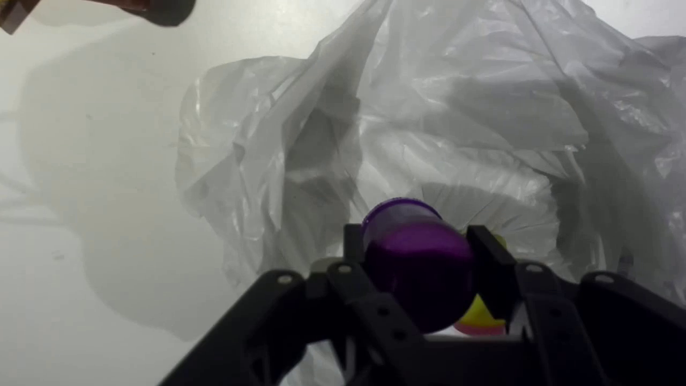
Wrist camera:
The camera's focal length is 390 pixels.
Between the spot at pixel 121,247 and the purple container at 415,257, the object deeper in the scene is the spot at pixel 121,247.
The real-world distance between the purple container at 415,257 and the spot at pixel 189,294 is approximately 0.257 meters.
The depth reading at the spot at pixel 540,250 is 0.273 meters.
